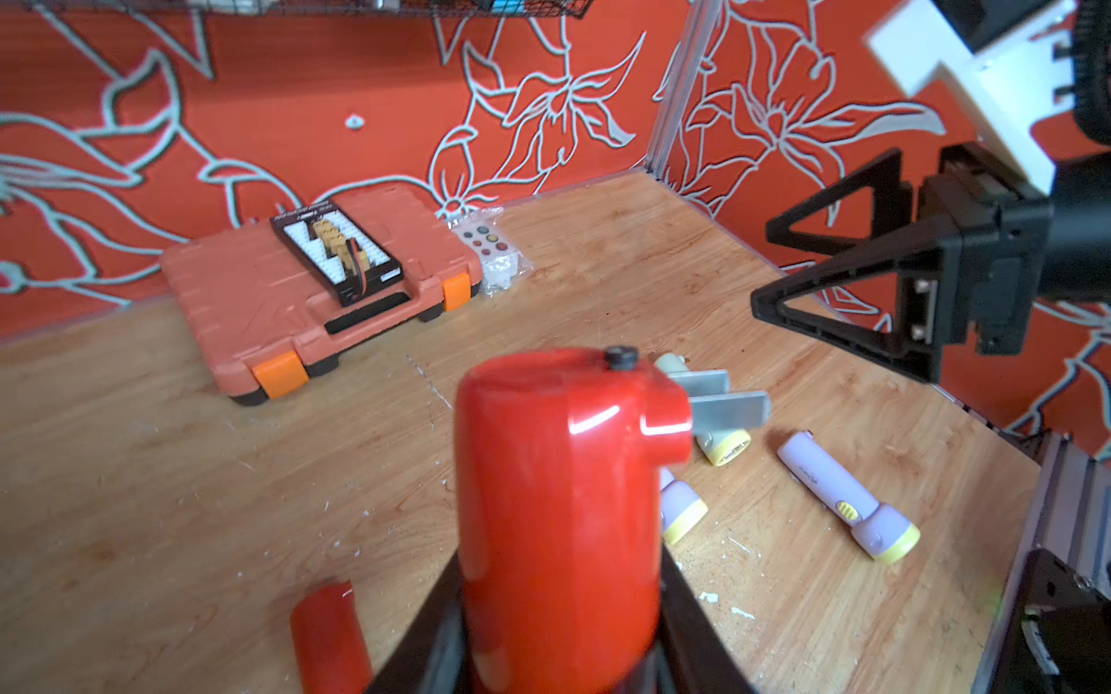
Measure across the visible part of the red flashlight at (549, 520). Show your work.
Actual span ≈ 3.3 cm
Opposite edges: (457, 520), (659, 520)
Apparent span = 659 - 457 = 202 px
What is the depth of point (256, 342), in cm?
33.9
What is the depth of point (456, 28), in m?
0.459
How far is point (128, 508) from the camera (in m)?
0.299
